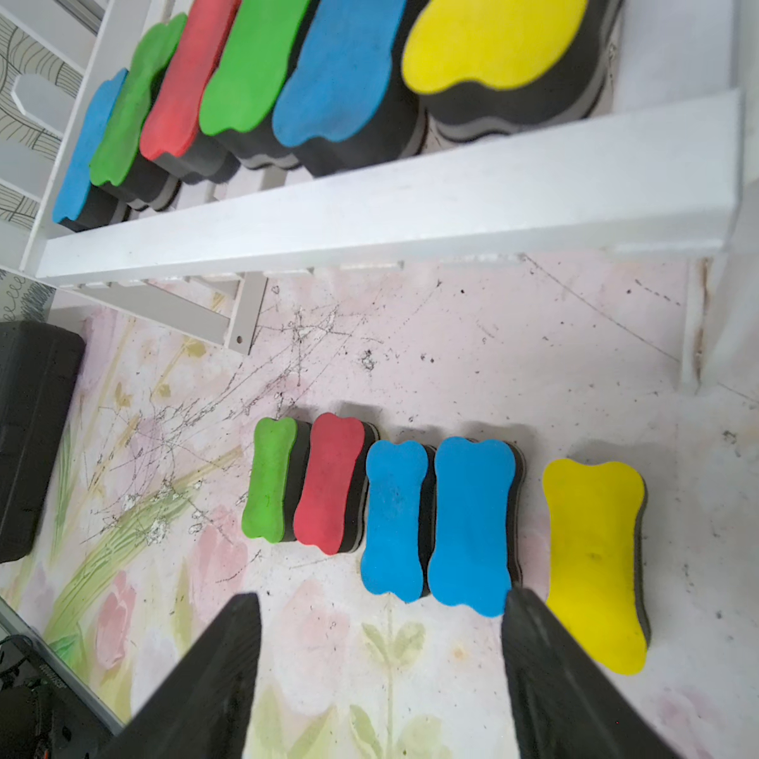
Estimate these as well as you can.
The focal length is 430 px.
Input: how far left or right do the fingers have to go to be in line with the yellow-topped eraser
Report lengths in mm. Format: JSON Positive means right.
Output: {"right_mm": 83}
Input: how far forward must the claw go to be level with the yellow-topped eraser
Report lengths in mm. Format: JSON
Output: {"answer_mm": 56}
